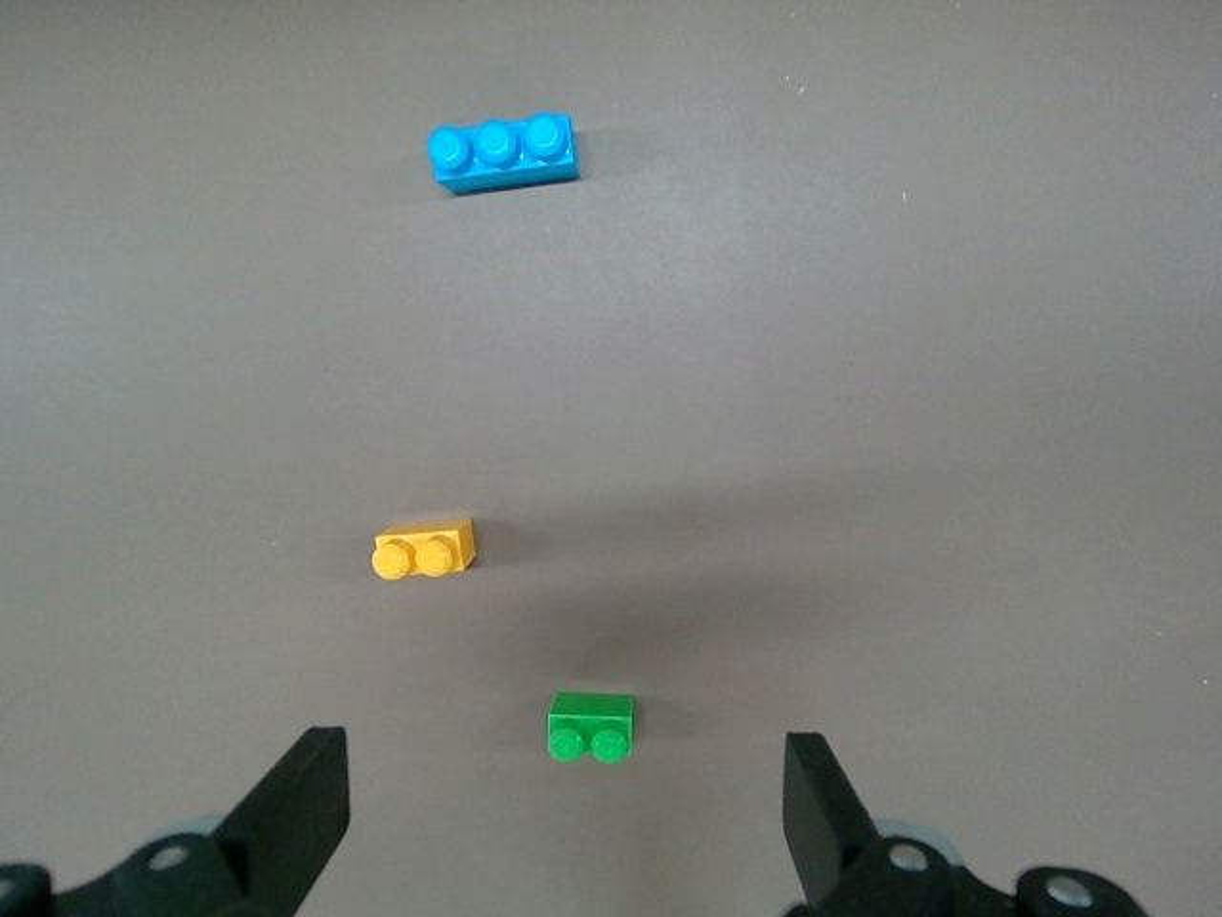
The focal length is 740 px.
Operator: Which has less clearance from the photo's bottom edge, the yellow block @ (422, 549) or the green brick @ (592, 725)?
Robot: the green brick
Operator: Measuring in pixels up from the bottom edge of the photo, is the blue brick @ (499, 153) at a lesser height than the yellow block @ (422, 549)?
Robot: no
